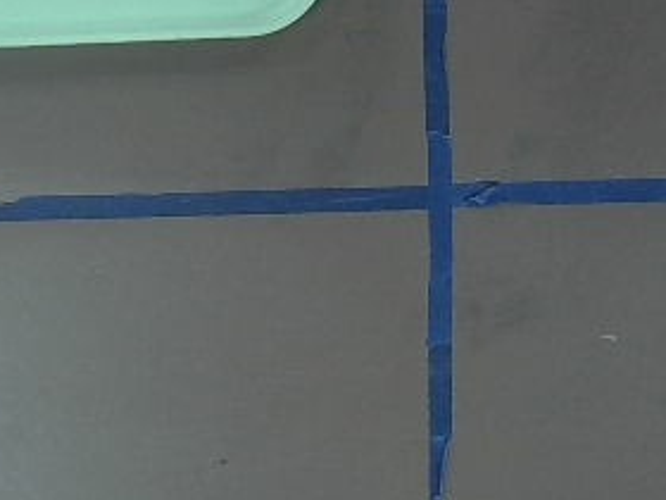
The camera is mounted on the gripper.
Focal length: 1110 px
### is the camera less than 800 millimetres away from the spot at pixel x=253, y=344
yes

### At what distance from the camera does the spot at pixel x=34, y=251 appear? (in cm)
45.0 centimetres

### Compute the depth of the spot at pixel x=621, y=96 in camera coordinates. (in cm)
47.1 centimetres

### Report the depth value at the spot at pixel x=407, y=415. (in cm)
47.3 centimetres

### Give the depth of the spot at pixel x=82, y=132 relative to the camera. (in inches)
17.6 inches

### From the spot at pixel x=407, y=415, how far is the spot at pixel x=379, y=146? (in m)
0.115 metres

